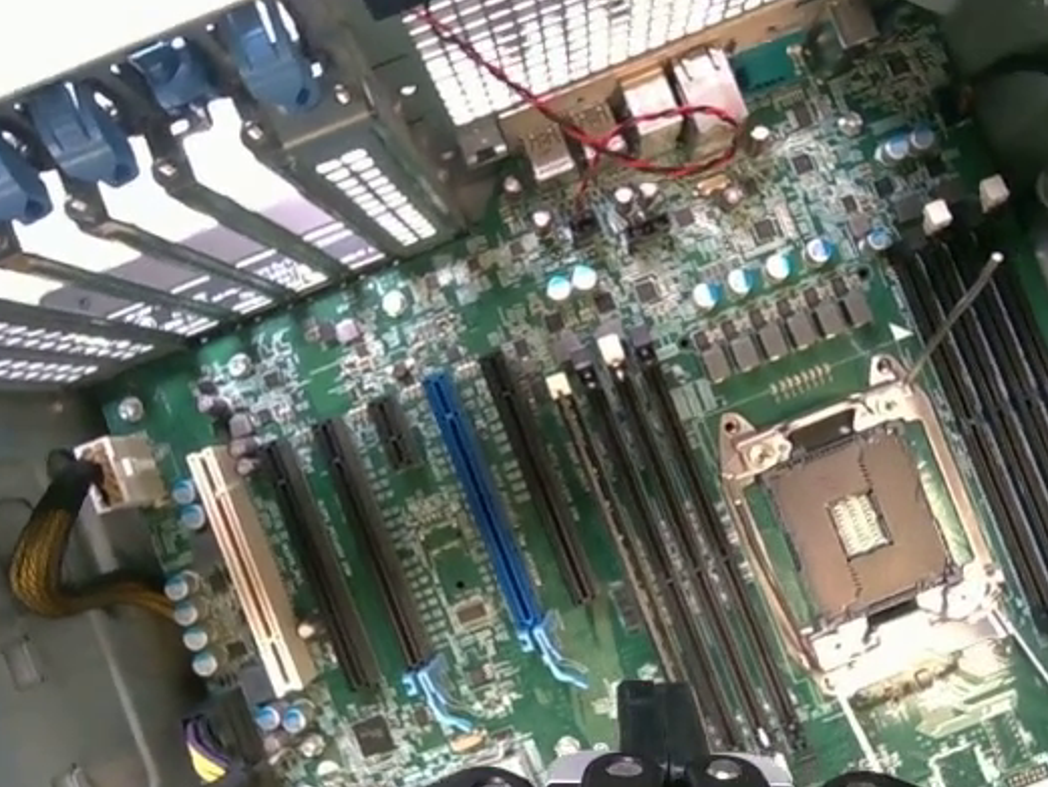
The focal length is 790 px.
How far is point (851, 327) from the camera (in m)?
0.273
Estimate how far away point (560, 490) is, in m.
0.275
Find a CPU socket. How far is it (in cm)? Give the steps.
Location: (851, 518)
Opposite edges: (817, 413), (911, 670)
Size in the image = √((911 − 817)² + (670 − 413)²) = 274 px
True size ≈ 9.2 cm
Distance = focal length × true size / size in the image = 790 × 9.2 / 274 = 26.5 cm
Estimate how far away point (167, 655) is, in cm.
27.1
